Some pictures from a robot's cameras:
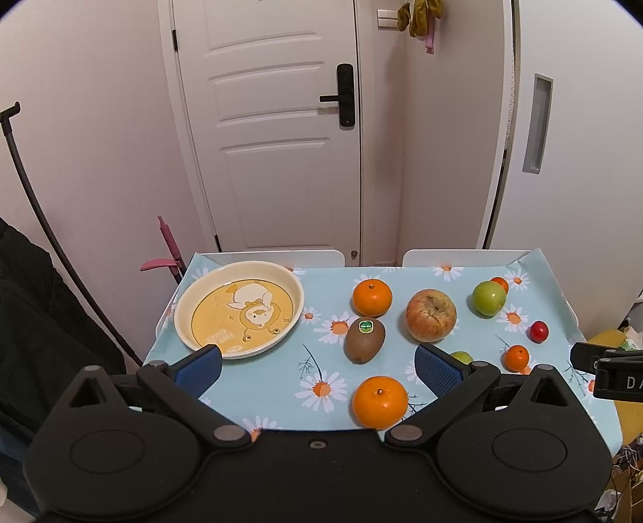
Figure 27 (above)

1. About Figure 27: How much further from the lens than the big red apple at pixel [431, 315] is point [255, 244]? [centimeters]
About 121.8 cm.
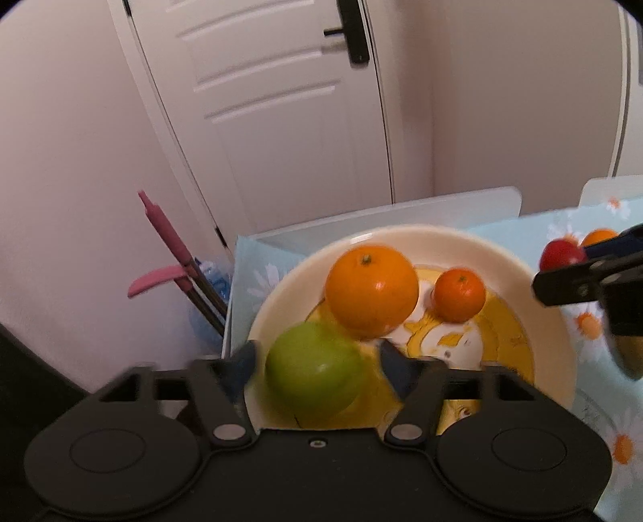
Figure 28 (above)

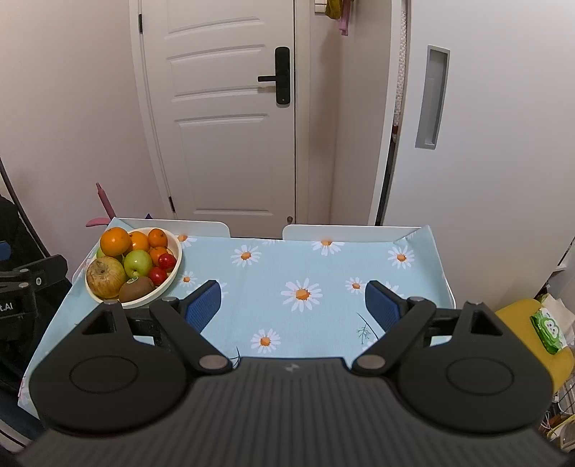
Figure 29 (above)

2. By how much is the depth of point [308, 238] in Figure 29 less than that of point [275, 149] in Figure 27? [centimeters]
73.2 cm.
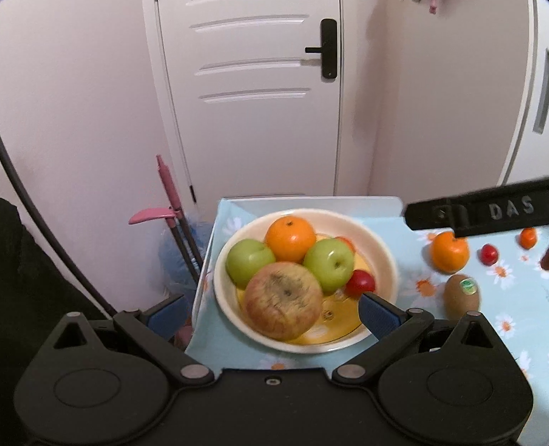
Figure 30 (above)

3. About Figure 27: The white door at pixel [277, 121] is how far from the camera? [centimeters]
About 116.2 cm.
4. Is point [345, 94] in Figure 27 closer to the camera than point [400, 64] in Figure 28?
No.
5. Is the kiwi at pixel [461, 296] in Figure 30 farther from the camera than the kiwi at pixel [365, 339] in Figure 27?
No.
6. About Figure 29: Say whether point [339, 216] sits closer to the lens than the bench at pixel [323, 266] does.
No.
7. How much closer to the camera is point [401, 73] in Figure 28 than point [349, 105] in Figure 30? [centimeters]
23.8 cm.
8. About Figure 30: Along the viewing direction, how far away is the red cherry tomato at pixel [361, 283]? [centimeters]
About 26.6 cm.
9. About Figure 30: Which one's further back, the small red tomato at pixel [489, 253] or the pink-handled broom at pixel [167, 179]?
The pink-handled broom.
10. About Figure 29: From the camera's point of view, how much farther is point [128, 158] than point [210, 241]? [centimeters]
About 64.7 cm.
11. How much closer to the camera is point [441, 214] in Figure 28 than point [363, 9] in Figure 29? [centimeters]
22.4 cm.
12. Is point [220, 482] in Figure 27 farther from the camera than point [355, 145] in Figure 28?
No.
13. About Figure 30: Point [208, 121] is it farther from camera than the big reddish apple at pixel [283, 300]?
Yes.
